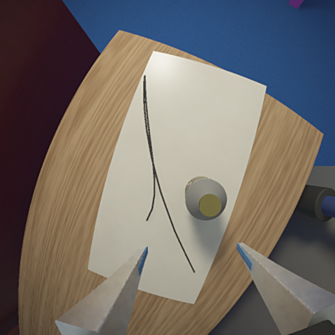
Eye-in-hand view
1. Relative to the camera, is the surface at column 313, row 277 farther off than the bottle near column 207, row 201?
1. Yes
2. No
1.
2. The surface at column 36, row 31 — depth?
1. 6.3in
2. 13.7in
2.
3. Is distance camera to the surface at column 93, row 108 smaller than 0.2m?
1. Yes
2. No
2.
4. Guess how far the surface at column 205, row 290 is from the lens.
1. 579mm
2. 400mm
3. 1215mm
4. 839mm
2.
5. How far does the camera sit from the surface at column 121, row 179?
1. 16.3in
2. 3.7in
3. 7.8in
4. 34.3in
1.
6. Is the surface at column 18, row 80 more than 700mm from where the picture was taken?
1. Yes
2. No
2.
